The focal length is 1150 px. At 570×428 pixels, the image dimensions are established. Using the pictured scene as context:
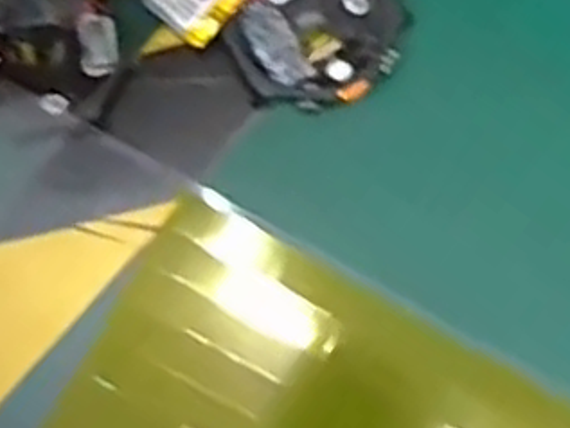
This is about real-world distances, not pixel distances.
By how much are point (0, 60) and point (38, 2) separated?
2.1 centimetres

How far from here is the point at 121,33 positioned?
351mm

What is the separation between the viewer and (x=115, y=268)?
0.344 metres

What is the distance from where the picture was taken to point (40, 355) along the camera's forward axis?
1.120 feet

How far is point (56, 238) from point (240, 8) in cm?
8.7

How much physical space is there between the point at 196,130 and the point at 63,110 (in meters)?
0.040

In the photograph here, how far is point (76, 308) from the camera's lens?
342mm

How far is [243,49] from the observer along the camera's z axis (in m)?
0.343

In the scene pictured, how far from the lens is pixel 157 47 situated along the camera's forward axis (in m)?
0.354

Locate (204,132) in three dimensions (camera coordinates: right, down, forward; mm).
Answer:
(-24, -25, 351)

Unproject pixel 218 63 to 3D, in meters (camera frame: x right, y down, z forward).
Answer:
(-0.020, -0.046, 0.350)

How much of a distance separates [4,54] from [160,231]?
0.234 feet

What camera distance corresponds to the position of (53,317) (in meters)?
0.342

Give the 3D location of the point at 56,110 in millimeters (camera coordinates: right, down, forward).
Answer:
(-68, -31, 349)

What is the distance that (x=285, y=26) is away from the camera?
350 mm

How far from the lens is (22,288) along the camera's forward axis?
343mm
